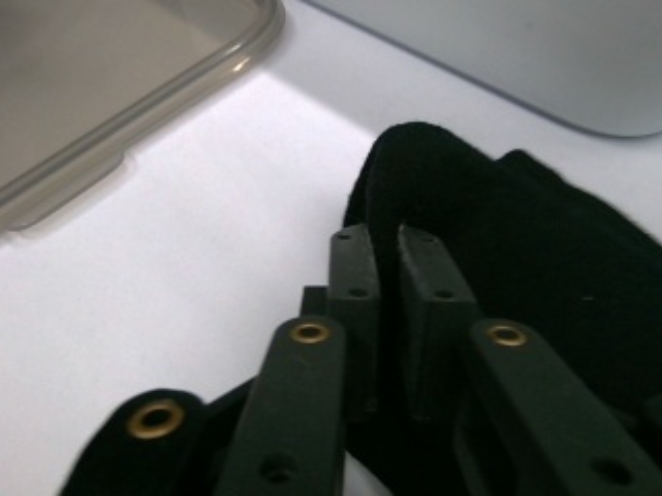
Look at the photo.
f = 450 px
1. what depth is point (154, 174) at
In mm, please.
156 mm
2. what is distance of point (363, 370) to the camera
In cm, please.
7.8 cm
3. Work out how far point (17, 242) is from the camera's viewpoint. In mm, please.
146 mm
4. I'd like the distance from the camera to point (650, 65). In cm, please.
11.9 cm
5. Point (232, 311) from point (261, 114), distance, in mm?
78 mm
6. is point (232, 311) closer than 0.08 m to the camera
no
